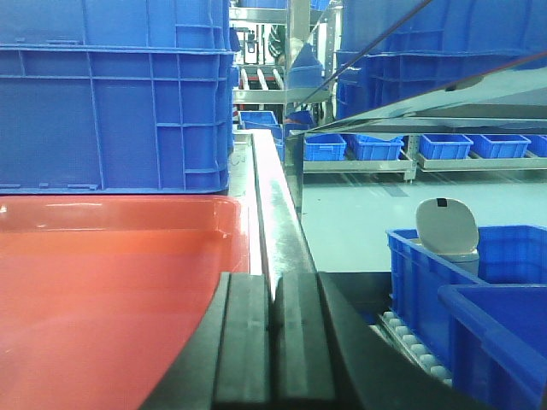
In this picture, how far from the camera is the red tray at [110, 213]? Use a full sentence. The picture puts the red tray at [110, 213] at a depth of 40.7 centimetres.
